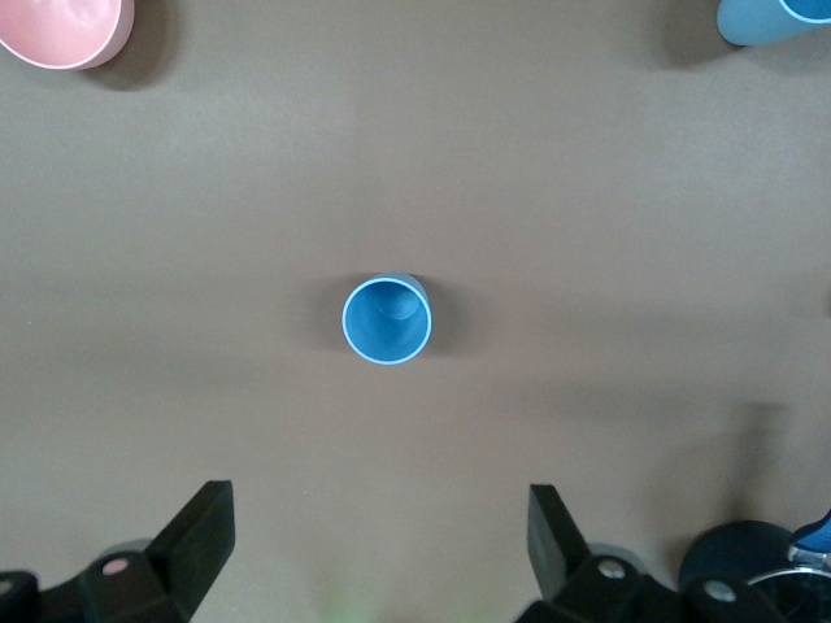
Quick one: is the empty cup at pixel (384, 319) leftward of the tool tip?
Answer: Yes.
Is the empty cup at pixel (384, 319) still farther away than 600 millimetres along the line the tool tip is pointing?
Answer: No.
